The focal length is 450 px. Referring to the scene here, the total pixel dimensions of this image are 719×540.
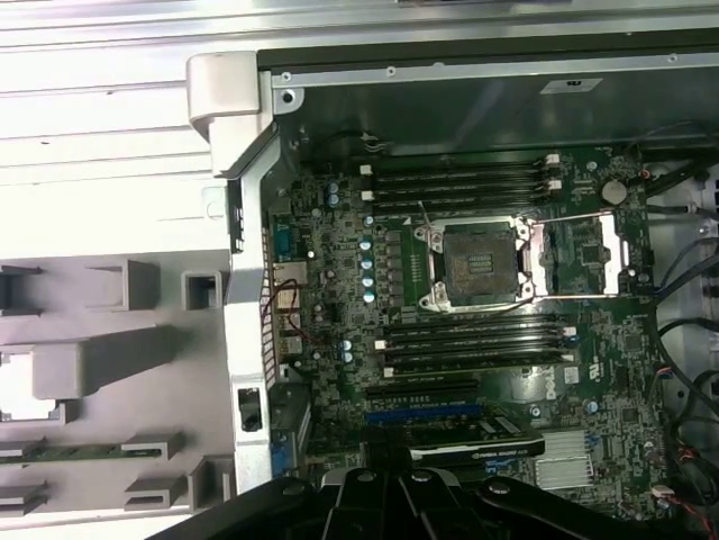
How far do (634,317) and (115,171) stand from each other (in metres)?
0.45

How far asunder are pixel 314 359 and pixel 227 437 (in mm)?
98

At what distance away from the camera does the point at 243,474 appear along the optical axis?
202 millimetres

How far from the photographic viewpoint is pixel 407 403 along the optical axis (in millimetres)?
354

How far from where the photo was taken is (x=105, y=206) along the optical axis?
374mm

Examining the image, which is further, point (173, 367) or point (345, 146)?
point (173, 367)

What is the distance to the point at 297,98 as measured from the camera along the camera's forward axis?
212 millimetres

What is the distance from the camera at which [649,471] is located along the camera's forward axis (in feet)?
1.17

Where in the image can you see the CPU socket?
(478,260)

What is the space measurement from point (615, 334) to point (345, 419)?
0.23m

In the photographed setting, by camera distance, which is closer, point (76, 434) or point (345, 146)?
point (345, 146)

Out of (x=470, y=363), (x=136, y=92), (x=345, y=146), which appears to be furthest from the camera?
(x=136, y=92)

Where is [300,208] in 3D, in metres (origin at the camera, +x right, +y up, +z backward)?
(-0.048, 0.054, -0.359)

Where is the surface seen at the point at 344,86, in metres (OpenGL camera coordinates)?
(-0.007, 0.091, -0.213)

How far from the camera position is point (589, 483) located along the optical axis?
0.35 meters

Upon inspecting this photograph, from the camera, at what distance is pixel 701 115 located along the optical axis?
12.14 inches

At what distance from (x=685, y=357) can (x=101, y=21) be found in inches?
22.77

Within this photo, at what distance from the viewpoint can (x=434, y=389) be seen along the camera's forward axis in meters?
0.35
